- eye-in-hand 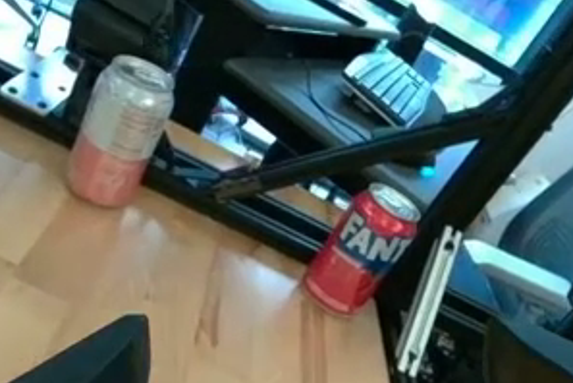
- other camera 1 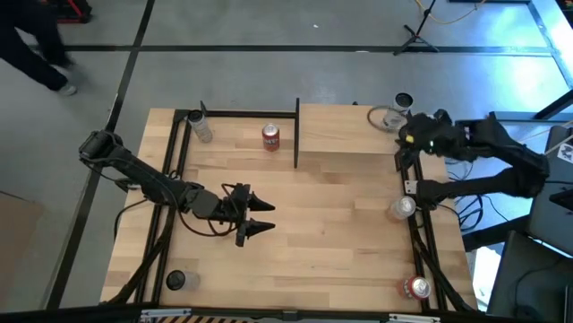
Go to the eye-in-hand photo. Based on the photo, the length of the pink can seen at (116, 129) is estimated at 5 in.
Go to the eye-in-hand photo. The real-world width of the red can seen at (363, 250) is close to 2 in.
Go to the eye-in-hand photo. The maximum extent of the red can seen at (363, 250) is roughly 5 in.
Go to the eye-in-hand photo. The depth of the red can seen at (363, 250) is 22 in.
